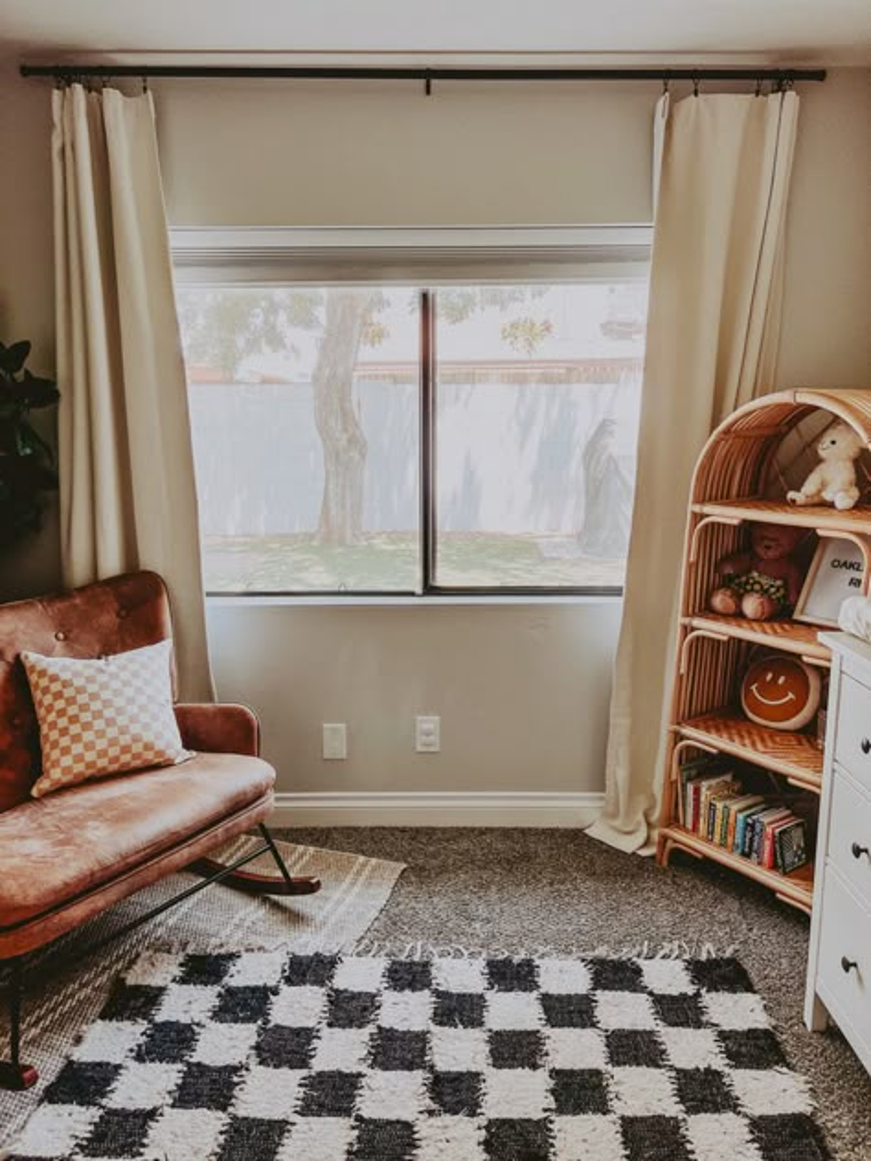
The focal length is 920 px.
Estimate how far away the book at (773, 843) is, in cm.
248.4
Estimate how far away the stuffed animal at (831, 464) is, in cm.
247.5
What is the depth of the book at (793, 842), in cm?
247.9
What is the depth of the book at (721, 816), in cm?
264.1
